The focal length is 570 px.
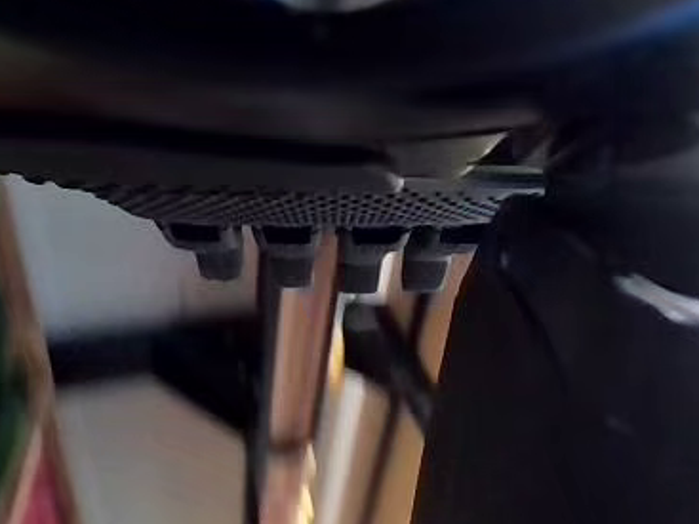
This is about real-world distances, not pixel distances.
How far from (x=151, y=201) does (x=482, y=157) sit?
0.046 meters

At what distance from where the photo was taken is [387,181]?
6.5 centimetres

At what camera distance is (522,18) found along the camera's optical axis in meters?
0.047

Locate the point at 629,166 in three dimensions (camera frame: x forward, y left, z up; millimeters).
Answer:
(55, -26, 9)

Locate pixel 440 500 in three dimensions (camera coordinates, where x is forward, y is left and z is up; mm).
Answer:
(68, -11, -30)

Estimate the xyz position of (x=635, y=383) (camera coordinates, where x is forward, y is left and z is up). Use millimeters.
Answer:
(49, -24, -11)

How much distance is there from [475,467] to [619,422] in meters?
0.019

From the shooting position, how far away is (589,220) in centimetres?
5.8

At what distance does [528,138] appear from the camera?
5.8cm

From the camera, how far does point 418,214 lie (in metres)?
0.087

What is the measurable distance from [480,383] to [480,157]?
0.025m

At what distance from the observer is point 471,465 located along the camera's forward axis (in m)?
0.064

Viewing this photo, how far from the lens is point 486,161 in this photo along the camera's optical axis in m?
0.061

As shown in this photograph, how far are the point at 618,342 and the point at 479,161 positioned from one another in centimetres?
2.3

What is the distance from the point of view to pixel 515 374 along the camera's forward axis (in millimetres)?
61

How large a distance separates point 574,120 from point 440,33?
0.016m

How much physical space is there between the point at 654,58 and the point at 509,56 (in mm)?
12

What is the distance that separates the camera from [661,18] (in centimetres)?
4.7
